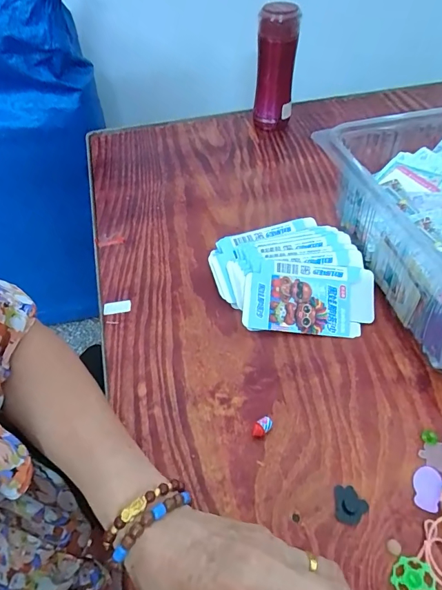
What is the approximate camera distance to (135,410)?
38.4cm

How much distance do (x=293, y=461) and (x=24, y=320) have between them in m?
0.266

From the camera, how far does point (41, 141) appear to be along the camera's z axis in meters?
0.787

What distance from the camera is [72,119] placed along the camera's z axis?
76.5 centimetres

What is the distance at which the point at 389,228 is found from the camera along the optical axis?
0.450 meters

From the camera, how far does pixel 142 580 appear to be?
0.233m

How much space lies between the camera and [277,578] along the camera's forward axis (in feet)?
0.701

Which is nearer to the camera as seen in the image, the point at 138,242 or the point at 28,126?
the point at 138,242

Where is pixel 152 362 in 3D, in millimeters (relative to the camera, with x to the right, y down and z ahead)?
(-75, 74, 418)

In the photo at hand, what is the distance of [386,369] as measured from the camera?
0.403m

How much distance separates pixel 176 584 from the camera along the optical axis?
22.2 cm

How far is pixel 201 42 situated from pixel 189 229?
516 millimetres

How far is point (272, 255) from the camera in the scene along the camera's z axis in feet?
1.520

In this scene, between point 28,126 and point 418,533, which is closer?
point 418,533

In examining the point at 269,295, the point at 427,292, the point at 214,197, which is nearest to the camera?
the point at 427,292

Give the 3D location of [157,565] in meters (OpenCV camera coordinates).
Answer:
(-0.038, 0.163, 0.232)

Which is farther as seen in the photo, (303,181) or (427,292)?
(303,181)

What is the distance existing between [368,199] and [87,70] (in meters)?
0.641

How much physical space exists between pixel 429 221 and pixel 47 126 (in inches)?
28.29

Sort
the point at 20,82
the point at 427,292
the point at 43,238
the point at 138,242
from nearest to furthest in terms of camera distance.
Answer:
the point at 427,292
the point at 138,242
the point at 20,82
the point at 43,238

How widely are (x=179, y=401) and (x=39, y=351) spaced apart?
14.2cm

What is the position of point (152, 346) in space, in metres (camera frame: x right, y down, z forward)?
(-0.077, 0.057, 0.432)

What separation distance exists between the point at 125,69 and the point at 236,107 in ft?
1.132
